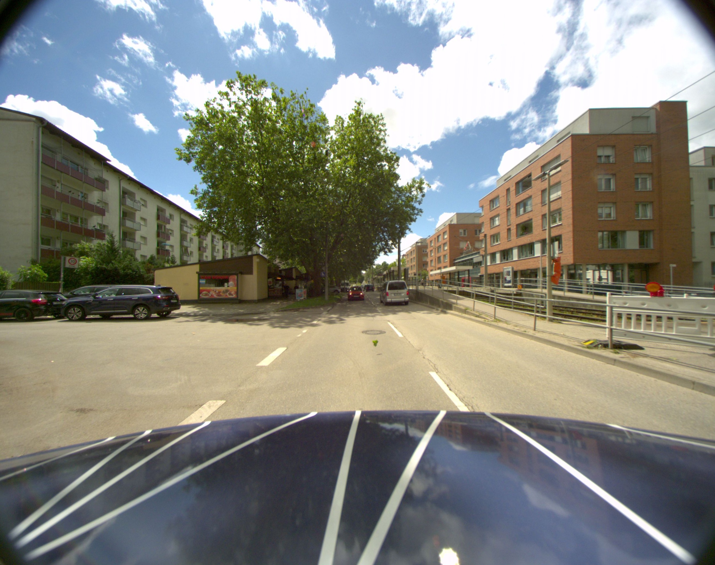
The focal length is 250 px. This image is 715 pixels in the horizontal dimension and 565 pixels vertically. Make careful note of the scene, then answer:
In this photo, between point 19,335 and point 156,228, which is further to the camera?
point 156,228

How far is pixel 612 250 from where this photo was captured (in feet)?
79.9

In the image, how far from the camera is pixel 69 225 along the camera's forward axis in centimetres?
2421

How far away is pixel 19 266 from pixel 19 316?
54.1ft

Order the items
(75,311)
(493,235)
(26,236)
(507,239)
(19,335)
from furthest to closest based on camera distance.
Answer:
(493,235) > (507,239) > (26,236) > (75,311) > (19,335)

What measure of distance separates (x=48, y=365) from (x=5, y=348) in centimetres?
319

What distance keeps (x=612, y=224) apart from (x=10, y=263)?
176 ft

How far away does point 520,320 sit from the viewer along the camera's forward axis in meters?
9.27

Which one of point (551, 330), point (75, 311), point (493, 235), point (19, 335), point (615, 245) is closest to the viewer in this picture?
point (551, 330)

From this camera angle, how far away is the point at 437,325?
957cm

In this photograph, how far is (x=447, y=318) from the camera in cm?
1126

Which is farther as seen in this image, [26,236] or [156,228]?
[156,228]

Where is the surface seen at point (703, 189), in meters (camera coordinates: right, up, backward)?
(34.99, 9.70, -25.47)

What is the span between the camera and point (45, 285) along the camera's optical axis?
17946mm

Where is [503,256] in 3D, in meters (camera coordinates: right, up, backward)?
(21.12, 4.21, -36.62)

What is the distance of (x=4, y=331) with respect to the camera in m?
9.38

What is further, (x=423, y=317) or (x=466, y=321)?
(x=423, y=317)

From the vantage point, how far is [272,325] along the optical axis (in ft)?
35.8

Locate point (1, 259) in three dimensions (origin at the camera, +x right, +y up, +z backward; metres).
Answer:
(-29.49, 2.13, -20.71)

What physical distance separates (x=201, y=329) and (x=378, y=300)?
54.5ft

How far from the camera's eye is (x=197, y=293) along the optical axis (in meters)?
21.3

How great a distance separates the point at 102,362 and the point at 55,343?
142 inches

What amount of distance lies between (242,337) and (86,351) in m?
3.74
